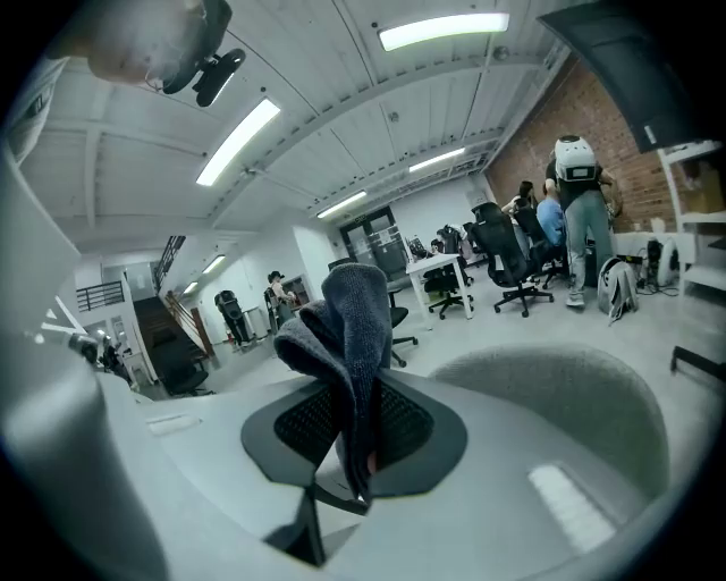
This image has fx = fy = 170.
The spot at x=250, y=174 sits 64 in from the camera.
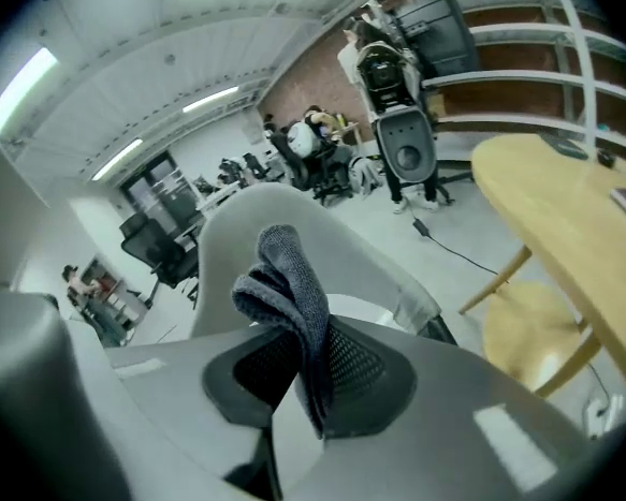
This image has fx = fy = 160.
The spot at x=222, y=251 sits 13 in from the camera.
